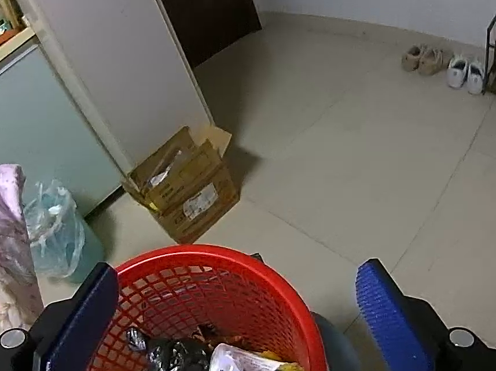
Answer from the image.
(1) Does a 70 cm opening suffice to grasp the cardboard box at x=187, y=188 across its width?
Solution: Yes.
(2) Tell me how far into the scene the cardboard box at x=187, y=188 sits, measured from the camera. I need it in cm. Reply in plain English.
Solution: The camera is 105.9 cm from the cardboard box at x=187, y=188.
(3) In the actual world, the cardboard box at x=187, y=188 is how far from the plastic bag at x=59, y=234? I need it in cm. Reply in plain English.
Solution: Close to 44.2 cm.
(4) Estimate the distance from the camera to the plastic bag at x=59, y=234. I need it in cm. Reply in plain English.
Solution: About 101.6 cm from the camera.
